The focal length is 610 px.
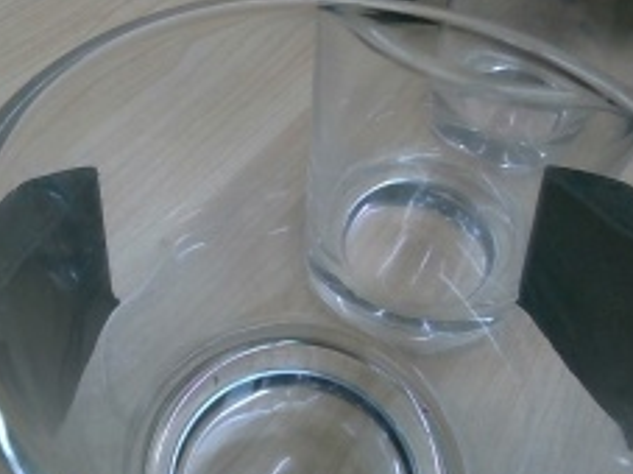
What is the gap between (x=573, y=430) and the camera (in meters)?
0.132

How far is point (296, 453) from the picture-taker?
12.4cm

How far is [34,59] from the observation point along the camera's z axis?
0.223 meters

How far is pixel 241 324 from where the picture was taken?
0.152 m

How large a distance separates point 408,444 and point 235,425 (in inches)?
1.44

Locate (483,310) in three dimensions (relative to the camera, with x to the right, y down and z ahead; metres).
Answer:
(0.041, 0.018, 0.153)

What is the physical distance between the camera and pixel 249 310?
0.514ft

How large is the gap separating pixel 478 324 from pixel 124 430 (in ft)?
0.285

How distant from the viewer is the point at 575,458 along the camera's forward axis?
0.412 ft

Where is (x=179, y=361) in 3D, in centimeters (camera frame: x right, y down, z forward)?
(-3.2, 2.9, 14.1)

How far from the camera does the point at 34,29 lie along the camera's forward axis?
238mm

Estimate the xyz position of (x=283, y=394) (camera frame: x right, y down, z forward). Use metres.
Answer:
(-0.008, 0.035, 0.136)

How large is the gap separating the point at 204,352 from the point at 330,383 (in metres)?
0.031

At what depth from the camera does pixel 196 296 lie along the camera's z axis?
156 mm

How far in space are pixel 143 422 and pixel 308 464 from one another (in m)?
0.035

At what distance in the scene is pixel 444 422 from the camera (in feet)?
0.441
